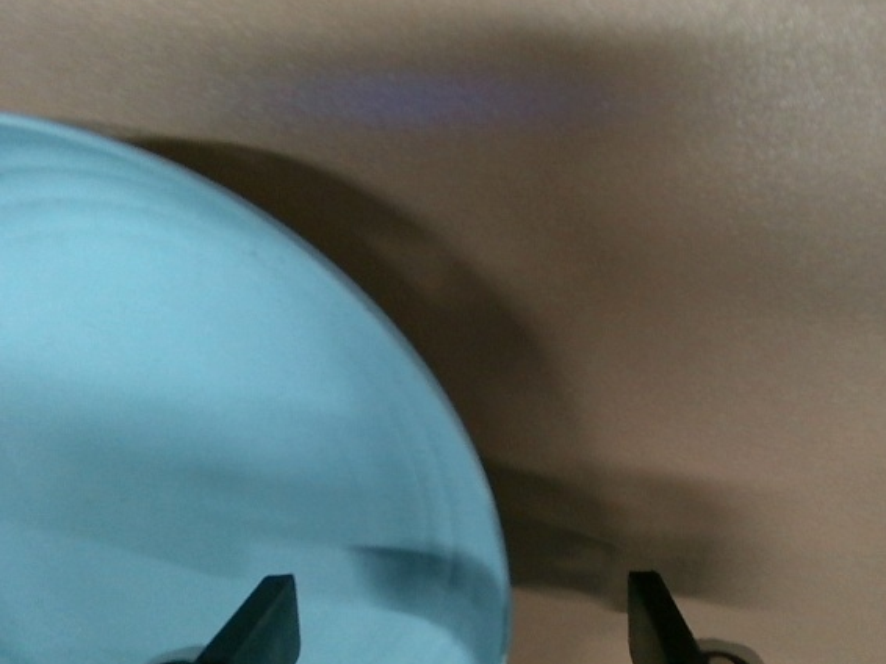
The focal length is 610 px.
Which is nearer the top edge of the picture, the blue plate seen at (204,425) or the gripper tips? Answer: The blue plate seen at (204,425) is closer to the top edge than the gripper tips.
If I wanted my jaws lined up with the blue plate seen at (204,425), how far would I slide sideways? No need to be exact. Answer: Close to 0.06 meters to the left.
